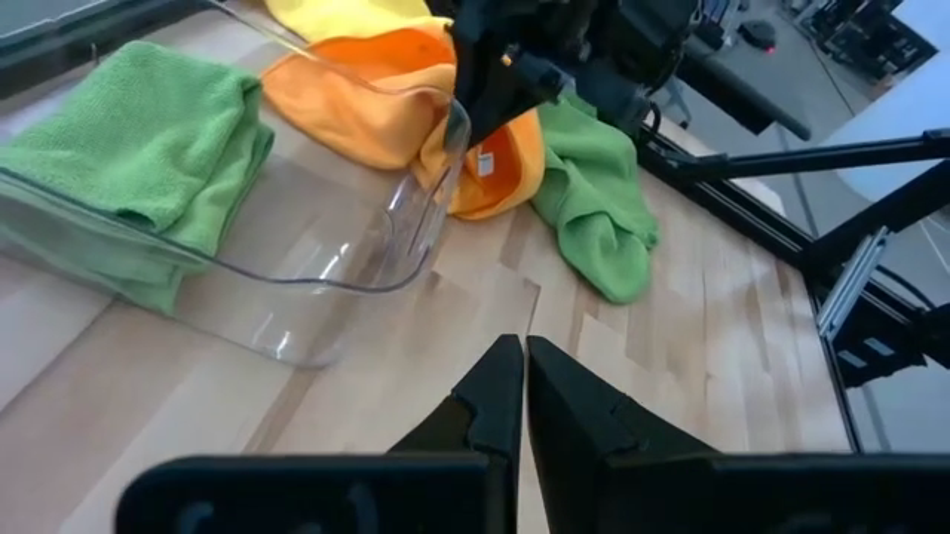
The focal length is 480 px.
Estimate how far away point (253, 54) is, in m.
0.394
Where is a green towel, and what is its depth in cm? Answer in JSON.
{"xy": [150, 149], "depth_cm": 25.8}
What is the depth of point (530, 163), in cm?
36.9
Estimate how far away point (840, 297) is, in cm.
57.8
